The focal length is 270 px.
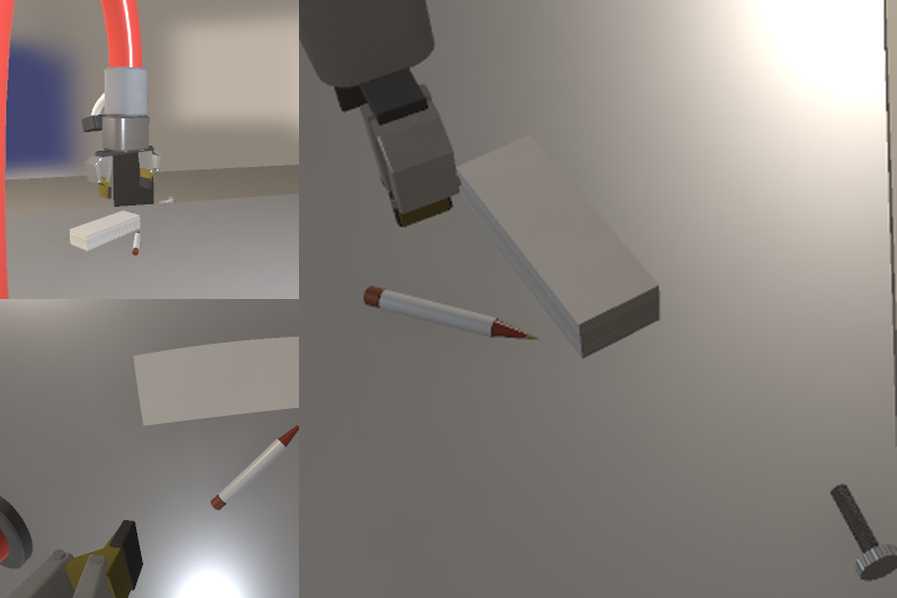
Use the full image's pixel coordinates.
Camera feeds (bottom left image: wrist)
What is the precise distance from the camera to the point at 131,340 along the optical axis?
7.34 inches

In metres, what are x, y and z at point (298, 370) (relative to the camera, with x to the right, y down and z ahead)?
(0.089, -0.048, 0.138)

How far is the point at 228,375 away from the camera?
0.151 meters

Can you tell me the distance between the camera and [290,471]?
0.597 ft

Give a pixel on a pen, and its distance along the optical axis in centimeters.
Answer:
(254,469), 17.9 centimeters

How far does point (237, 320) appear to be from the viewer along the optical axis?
6.41 inches

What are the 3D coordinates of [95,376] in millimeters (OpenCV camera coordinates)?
(-43, -54, 201)

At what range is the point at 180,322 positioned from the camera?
0.174m

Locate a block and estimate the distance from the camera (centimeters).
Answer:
(236, 378), 15.0 centimeters

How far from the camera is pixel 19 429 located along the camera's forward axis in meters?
0.234

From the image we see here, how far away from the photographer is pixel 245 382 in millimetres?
149

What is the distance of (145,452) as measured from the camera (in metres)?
0.207
